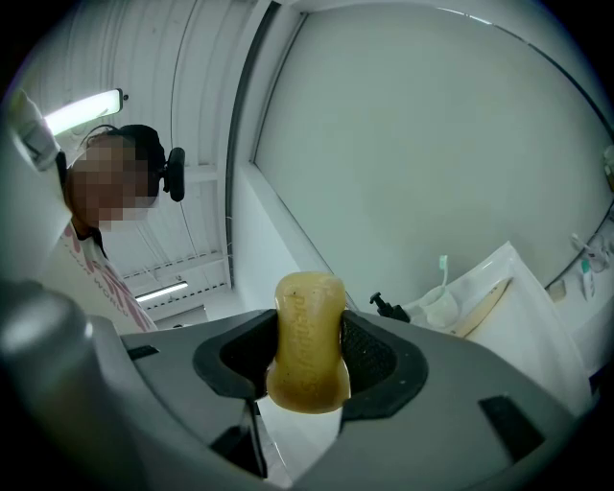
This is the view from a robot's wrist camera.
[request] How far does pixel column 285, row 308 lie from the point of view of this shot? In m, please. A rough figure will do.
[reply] Depth: 0.08 meters.
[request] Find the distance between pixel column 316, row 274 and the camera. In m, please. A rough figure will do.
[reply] I'd estimate 0.09 meters.
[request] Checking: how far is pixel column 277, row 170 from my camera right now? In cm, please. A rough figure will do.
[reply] Close to 111 centimeters.
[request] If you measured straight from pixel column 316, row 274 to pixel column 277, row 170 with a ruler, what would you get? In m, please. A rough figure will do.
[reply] Looks like 1.21 meters.
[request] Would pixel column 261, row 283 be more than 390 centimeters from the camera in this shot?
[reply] No
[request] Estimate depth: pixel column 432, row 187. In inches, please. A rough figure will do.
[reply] I'd say 16 inches.
